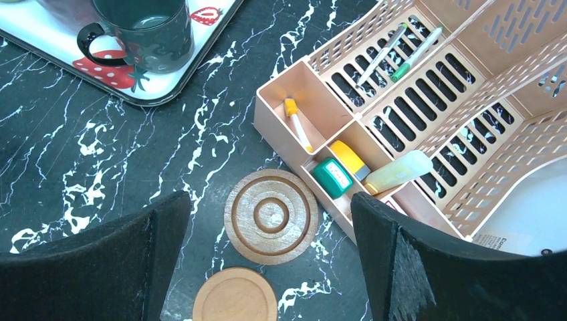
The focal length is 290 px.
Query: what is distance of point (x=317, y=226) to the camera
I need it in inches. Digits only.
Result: 13.3
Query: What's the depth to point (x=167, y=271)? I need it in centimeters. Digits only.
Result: 12.1
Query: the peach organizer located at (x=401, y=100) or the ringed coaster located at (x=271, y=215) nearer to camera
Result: ringed coaster
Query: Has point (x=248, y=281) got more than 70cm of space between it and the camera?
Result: nope
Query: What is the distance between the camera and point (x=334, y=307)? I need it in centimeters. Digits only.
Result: 32.9
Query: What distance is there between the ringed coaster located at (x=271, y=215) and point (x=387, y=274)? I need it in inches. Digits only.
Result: 9.6
